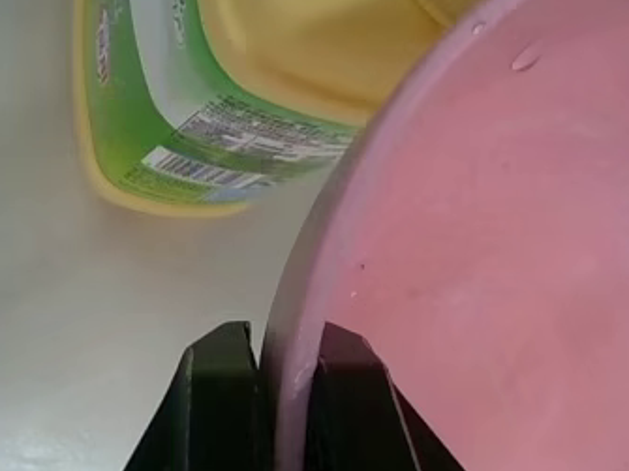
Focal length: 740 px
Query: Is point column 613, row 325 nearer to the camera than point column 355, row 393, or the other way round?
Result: Point column 355, row 393
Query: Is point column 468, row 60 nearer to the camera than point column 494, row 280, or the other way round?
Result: Point column 468, row 60
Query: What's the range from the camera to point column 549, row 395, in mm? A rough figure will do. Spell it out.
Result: One hundred forty-three millimetres
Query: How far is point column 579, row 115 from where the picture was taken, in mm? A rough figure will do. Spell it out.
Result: One hundred twenty-nine millimetres
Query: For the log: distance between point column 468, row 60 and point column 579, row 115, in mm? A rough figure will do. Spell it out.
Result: Fifty-three millimetres
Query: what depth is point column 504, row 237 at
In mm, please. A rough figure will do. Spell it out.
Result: One hundred thirty-three millimetres
